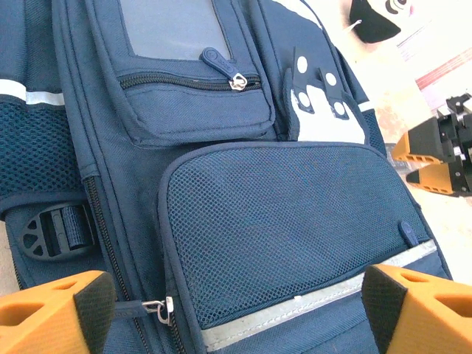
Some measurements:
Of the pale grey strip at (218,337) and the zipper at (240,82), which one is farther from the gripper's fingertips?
zipper
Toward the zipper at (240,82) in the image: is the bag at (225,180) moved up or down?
up
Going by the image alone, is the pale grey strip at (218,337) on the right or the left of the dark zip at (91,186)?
right
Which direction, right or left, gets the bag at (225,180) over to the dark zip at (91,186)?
left
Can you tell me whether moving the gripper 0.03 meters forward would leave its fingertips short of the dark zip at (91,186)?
yes
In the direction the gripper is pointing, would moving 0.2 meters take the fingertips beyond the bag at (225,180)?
yes
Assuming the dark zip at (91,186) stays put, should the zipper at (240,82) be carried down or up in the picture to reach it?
down
